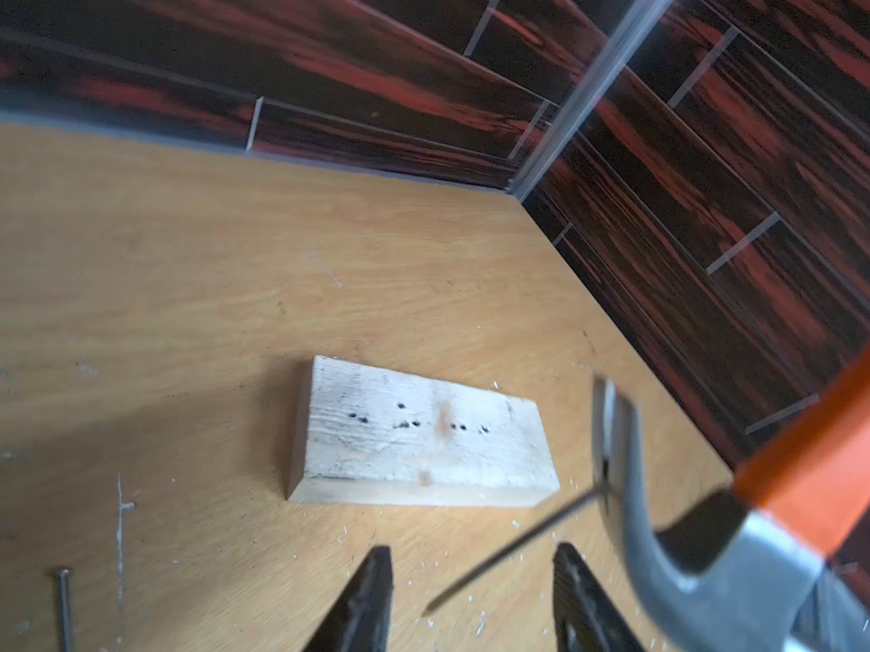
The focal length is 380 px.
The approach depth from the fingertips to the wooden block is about 13.7 cm.
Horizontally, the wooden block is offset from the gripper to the left.
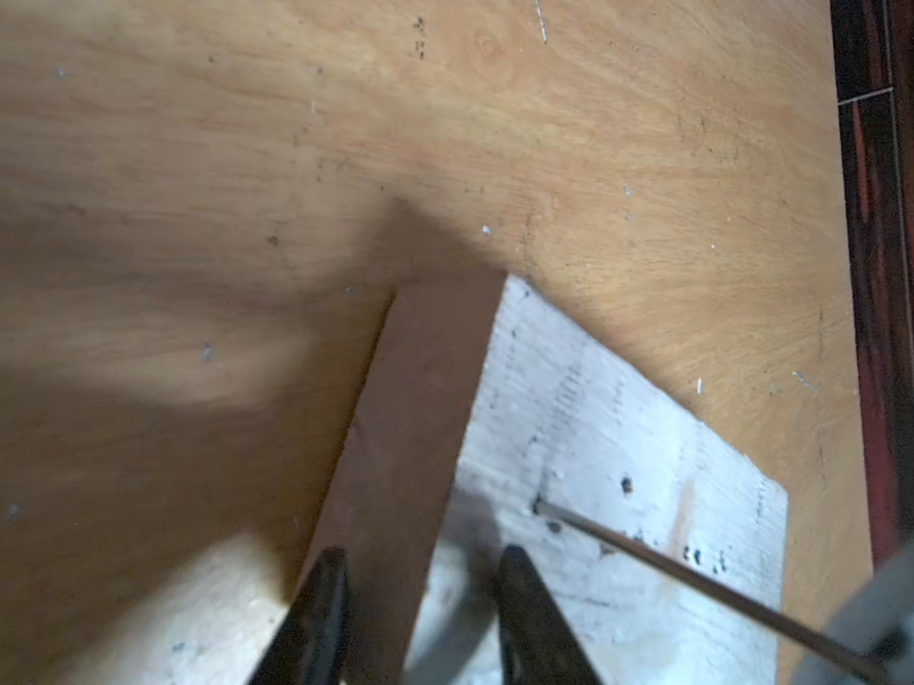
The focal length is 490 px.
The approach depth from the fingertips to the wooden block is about 1.8 cm.
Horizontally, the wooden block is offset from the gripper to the right.
